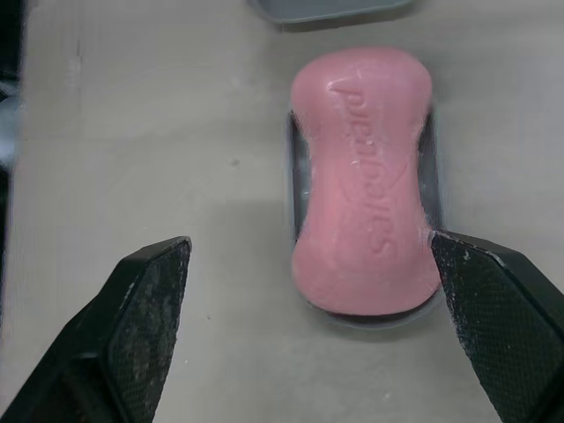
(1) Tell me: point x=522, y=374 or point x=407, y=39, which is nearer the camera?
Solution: Point x=522, y=374
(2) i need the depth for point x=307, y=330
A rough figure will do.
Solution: 129 mm
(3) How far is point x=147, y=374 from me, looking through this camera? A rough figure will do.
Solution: 68 mm
